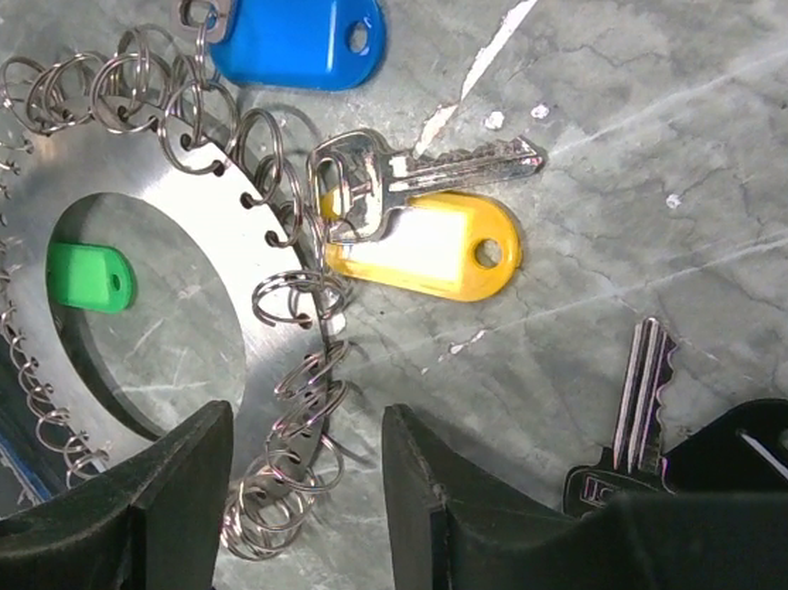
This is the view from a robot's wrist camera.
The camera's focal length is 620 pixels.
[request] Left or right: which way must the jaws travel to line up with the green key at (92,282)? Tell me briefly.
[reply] Confirmed: left.
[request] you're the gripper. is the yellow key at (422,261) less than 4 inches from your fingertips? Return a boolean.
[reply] true
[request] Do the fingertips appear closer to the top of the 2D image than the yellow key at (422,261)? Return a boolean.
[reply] False.
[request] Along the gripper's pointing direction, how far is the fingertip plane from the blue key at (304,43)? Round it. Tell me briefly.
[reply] Around 2 inches forward.
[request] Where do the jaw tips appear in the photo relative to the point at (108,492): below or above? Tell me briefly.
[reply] The jaw tips appear above the point at (108,492) in the photo.
